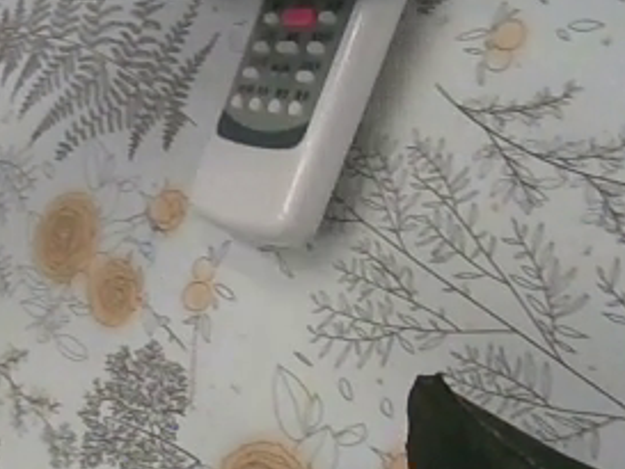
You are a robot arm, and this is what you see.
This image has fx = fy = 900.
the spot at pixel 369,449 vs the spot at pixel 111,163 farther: the spot at pixel 111,163
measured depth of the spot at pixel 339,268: 29.7 cm
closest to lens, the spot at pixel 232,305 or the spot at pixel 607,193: the spot at pixel 607,193
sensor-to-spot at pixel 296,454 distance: 28.9 cm
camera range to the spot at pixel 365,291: 29.1 cm
